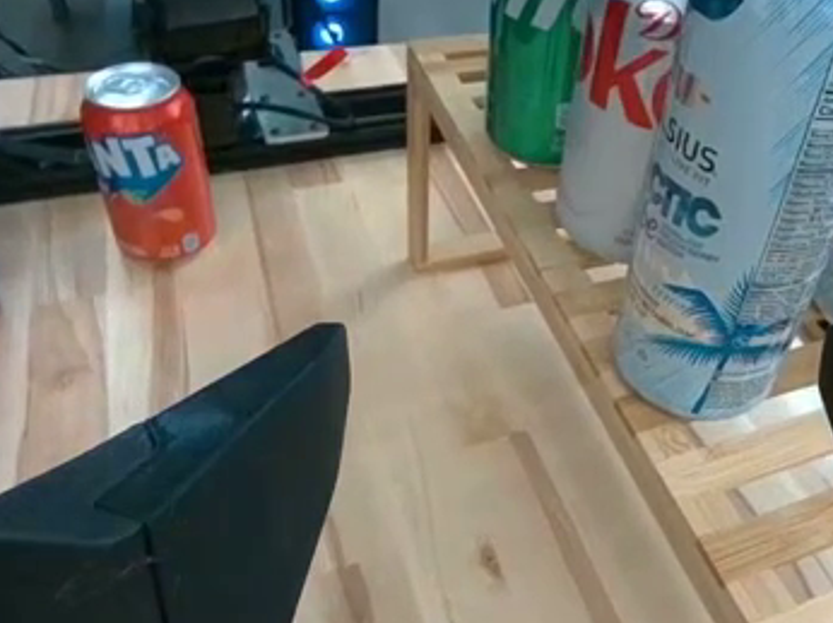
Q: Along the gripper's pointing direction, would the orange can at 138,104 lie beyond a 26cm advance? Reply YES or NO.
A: YES
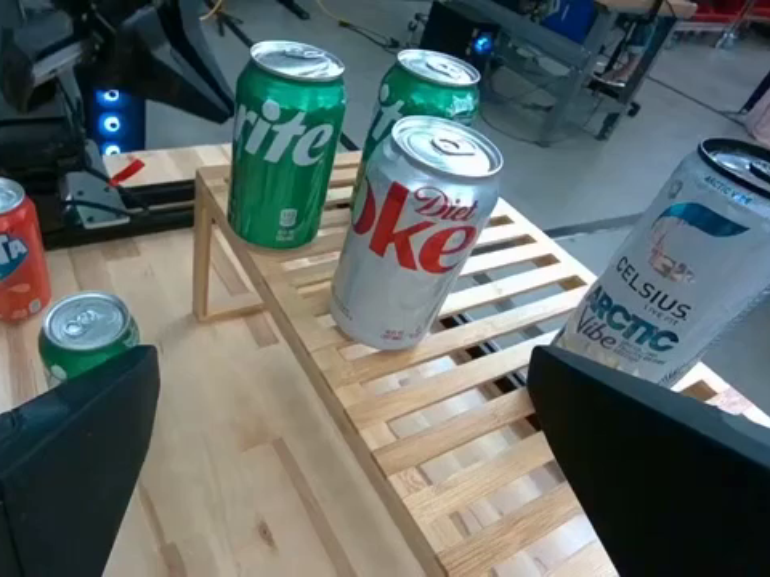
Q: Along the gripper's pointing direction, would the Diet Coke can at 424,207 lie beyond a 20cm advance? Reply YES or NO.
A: NO
